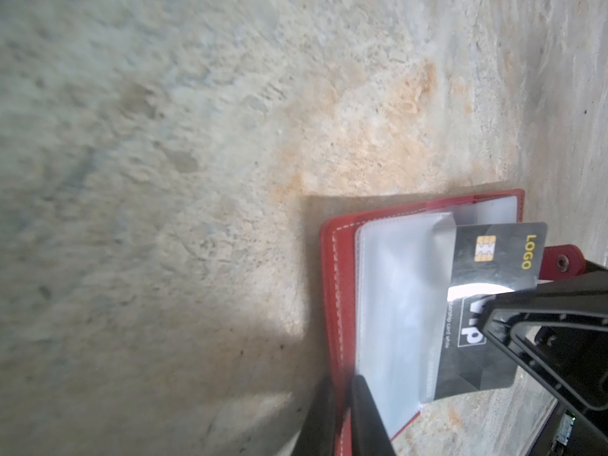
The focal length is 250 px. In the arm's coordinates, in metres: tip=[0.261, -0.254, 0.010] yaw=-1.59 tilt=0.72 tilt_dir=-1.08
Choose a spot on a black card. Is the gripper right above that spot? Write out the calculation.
Black card: pixel (499, 252)
Going straight down, the gripper lands at: (335, 385)
Offset right in the image ≈ 0.080 m
Offset up in the image ≈ 0.042 m
Image right, in the arm's axes = (cos(yaw), sin(yaw)) = (cos(-1.59), sin(-1.59)) = (-0.019, -1.000)
Image up, in the arm's axes = (-sin(yaw), cos(yaw)) = (1.000, -0.019)
Move = offset right · image right + offset up · image up = 0.080 · (-0.019, -1.000) + 0.042 · (1.000, -0.019) = (0.040, -0.081) m
Target = tip + move = (0.261, -0.254) + (0.040, -0.081) = (0.301, -0.335) m
Distance to move = √(0.040² + (-0.081)²) = 0.090 m
Lined up (within 0.02 m)? 0.090 ≥ 0.02, so no
